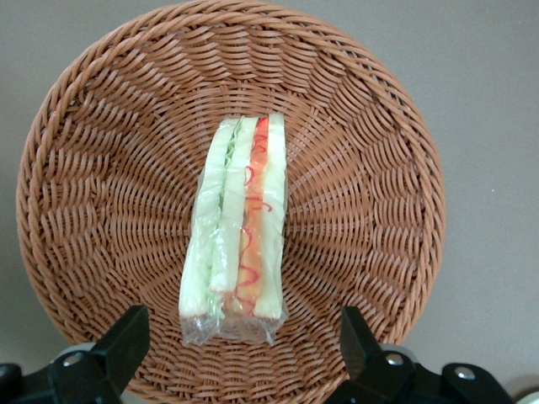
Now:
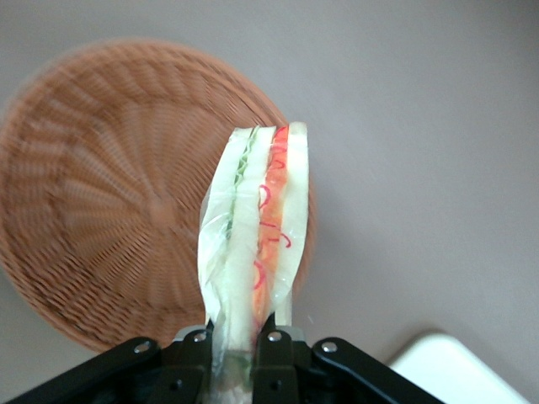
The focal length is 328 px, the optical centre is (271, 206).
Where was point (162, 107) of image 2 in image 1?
[243, 90]
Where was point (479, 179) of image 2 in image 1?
out of view
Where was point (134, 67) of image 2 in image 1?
[223, 34]
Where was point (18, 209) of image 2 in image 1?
[57, 210]
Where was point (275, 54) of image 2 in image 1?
[389, 32]
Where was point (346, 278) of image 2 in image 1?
[447, 313]
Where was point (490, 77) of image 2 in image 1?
out of view
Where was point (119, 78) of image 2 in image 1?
[199, 49]
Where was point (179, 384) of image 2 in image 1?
on the gripper
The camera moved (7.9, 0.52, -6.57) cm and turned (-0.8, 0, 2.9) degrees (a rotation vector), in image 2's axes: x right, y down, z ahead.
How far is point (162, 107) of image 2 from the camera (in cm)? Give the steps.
Same point in image 1: (243, 90)
Lens distortion: small
With the camera's turn undone = (243, 90) rotated by (0.8, 0, -2.9) degrees = (237, 86)
Disparity in x = 237 − 162 = 75 px
Pixels from centre = 237 − 271 = -34 px
Depth = (focal length × move right − pixels from centre × move ahead) ÷ disparity = (328 × 7.9 − (-34) × (-6.57)) ÷ 75 = (2591.2 − 223.38) ÷ 75 = 2367.82 ÷ 75 = 31.6 cm
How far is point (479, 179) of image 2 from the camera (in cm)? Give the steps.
Same point in image 1: out of view, so can't triangulate
Depth ≈ 33.1 cm
